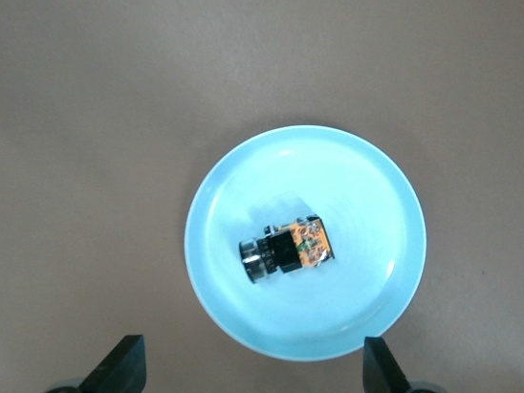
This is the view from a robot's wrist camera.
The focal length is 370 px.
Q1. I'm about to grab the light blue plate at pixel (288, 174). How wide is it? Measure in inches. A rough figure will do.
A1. 7 inches.

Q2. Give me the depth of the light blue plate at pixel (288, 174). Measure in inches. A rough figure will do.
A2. 12 inches.

